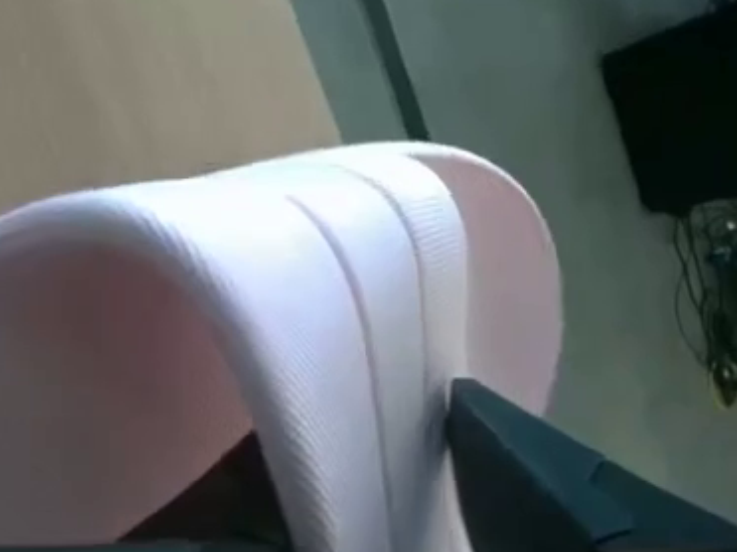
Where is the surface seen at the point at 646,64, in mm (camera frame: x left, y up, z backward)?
(-808, 614, -1927)

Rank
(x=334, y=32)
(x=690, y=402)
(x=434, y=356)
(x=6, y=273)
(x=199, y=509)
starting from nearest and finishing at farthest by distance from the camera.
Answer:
1. (x=199, y=509)
2. (x=6, y=273)
3. (x=434, y=356)
4. (x=334, y=32)
5. (x=690, y=402)

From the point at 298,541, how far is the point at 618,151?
2.12 metres

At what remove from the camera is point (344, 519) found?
0.251ft

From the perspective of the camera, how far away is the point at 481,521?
0.293 feet

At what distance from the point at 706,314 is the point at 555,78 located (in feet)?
3.37

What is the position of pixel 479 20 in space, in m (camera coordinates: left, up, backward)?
(-0.272, 0.627, -1.622)

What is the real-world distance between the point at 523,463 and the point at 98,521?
83 mm

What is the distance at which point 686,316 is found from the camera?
2.15 meters

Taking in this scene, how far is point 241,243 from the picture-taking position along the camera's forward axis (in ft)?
0.26

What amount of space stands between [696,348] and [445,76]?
1328 millimetres

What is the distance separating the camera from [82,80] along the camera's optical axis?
271 millimetres

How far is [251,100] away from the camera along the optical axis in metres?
0.33

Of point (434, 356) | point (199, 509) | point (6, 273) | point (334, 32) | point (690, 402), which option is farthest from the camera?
point (690, 402)

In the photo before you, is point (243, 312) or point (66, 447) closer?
point (243, 312)

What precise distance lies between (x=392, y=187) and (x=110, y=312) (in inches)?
1.98

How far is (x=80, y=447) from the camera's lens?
0.11 meters

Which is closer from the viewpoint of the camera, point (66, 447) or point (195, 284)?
point (195, 284)

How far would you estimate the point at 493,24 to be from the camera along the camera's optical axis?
1.66 meters

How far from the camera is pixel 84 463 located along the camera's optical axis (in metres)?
0.11

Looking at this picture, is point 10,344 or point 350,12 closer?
point 10,344

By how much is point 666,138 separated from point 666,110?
8.1 cm

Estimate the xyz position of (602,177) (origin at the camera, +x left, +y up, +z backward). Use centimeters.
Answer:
(-67.6, 28.3, -190.5)
